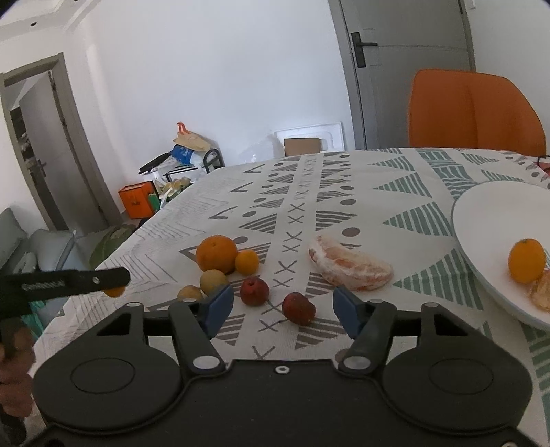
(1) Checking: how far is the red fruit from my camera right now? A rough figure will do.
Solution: 18 cm
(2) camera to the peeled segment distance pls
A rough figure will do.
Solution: 20 cm
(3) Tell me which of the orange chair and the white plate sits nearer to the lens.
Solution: The white plate
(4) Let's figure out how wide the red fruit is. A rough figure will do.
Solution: 3 cm
